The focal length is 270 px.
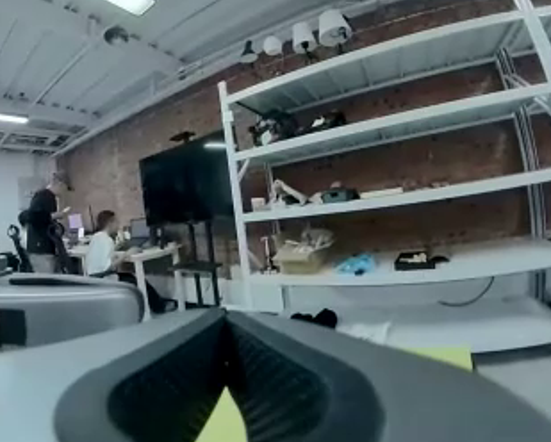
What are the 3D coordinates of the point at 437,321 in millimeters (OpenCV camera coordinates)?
(1028, 647, 1601)

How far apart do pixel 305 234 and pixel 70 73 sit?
119.26 inches

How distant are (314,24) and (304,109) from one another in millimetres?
743

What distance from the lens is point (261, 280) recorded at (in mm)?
1774

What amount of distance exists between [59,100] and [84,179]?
1348 millimetres

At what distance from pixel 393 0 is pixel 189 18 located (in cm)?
172.8

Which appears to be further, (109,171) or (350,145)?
(109,171)

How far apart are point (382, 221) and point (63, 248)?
2708 millimetres

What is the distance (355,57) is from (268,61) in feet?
3.773

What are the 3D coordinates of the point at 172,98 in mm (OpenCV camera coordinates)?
(-1157, -1382, 2702)

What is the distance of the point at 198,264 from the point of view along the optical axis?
224.6 cm

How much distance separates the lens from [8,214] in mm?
3337

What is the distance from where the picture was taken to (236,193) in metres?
1.775

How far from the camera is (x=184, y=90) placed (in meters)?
2.610

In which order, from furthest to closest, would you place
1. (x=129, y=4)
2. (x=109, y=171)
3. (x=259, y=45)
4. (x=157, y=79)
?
(x=109, y=171) → (x=157, y=79) → (x=259, y=45) → (x=129, y=4)

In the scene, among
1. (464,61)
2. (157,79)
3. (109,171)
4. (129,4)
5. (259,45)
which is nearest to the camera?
(129,4)

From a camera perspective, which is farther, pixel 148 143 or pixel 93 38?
pixel 148 143

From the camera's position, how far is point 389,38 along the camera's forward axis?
5.827 feet

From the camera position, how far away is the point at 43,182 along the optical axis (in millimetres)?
3914

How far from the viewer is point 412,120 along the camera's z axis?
1.284 m

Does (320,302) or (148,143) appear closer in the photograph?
(320,302)

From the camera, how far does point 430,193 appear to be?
129.1 cm

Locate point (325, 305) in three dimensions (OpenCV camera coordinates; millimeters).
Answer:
(410, 689, 2196)
